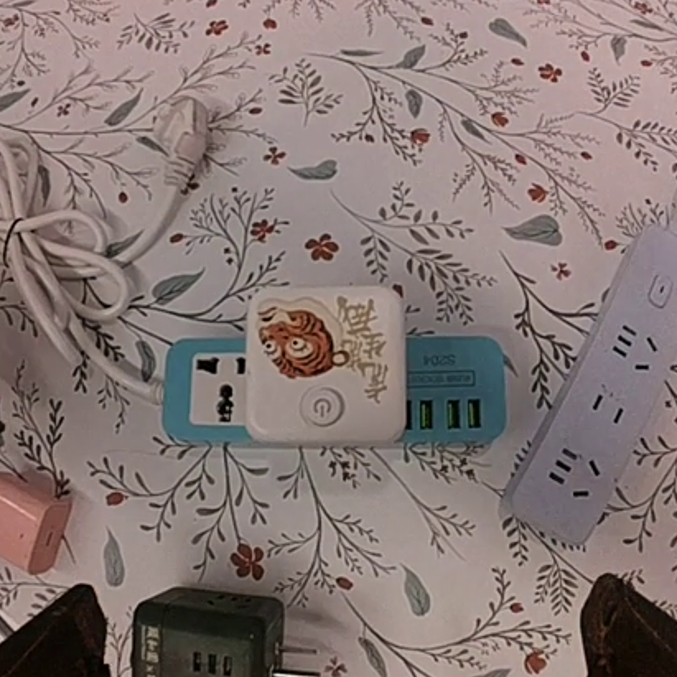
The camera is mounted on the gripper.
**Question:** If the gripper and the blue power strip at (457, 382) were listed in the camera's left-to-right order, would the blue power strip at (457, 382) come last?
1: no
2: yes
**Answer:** 2: yes

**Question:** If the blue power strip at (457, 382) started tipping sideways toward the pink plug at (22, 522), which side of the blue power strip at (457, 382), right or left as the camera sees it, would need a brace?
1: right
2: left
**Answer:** 2: left

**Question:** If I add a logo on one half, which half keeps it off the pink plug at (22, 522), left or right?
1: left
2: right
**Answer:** 2: right

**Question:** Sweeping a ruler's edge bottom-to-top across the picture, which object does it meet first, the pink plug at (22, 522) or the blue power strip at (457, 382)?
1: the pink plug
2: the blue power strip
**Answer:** 1: the pink plug

